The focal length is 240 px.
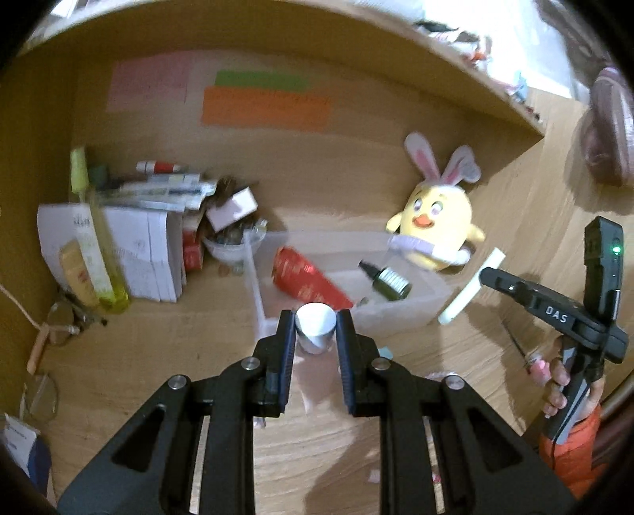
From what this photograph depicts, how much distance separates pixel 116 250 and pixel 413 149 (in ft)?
1.76

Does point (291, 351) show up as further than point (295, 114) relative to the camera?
No

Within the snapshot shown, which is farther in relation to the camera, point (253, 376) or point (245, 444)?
point (253, 376)

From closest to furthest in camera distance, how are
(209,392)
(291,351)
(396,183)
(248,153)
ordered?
(209,392)
(291,351)
(248,153)
(396,183)

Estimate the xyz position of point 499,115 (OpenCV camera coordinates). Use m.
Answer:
(0.336, -0.259, 0.295)

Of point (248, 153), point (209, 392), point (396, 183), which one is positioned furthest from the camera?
point (396, 183)

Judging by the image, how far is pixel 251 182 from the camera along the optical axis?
15.74 inches

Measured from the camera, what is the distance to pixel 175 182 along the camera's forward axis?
0.917 feet

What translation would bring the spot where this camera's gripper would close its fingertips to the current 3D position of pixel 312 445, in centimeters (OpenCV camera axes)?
(-0.4, 14.7, 5.1)

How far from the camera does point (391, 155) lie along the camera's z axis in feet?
1.47

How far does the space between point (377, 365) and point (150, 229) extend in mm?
268

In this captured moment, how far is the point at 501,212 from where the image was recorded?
0.37 m

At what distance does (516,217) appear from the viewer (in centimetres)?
34.3

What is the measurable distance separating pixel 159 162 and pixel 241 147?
0.14 metres

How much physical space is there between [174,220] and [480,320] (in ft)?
1.71

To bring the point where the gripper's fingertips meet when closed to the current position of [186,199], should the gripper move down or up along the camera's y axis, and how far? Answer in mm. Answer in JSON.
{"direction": "up", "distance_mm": 104}

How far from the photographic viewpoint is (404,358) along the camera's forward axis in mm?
289

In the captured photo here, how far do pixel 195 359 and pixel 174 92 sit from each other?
0.38 metres

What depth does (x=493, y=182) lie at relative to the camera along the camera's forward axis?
38.3 cm

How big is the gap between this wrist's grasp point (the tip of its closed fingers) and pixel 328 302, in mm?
176

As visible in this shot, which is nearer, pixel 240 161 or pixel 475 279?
pixel 475 279

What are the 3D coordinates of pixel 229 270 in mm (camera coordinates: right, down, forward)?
(-140, 24, 373)

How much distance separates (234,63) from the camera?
270 millimetres

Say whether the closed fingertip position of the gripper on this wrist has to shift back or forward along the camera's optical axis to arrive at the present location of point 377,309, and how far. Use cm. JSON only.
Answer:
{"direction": "forward", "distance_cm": 12.6}

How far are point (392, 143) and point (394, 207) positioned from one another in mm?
151

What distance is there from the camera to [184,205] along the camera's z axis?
9.90 inches

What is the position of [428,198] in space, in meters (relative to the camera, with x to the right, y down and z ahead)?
(0.214, -0.111, 0.424)
